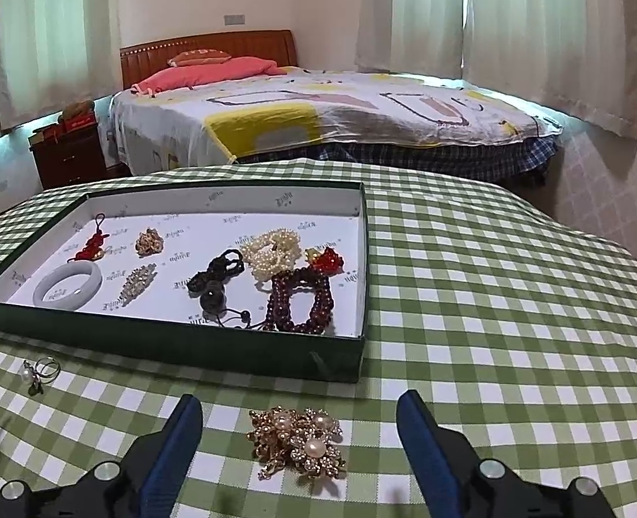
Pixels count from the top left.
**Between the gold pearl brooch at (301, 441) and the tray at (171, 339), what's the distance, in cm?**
~8.9 cm.

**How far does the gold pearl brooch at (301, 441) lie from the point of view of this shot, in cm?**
~13.5 cm.

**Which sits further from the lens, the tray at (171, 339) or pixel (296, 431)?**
The tray at (171, 339).

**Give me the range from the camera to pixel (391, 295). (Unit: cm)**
~24.6 cm.

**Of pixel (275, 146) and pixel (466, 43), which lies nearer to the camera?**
Pixel (275, 146).

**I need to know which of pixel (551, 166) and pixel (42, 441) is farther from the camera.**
Pixel (551, 166).

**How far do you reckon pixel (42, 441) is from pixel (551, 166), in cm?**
~177.8 cm.

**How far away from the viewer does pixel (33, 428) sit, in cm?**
~13.7 cm.

